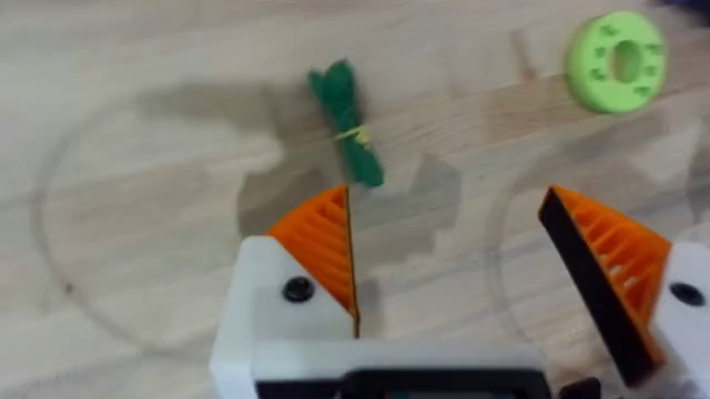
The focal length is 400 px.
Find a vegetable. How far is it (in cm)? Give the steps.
Pixel: (348, 122)
Endpoints: (327, 68), (363, 184)
Span in pixels = √((363 - 327)² + (184 - 68)²) = 121 px
Real span ≈ 9.8 cm
Depth = focal length × real span / span in pixels = 400 × 9.8 / 121 = 32.4 cm
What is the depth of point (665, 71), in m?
0.408
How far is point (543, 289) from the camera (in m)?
0.389
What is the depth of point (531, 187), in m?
0.379
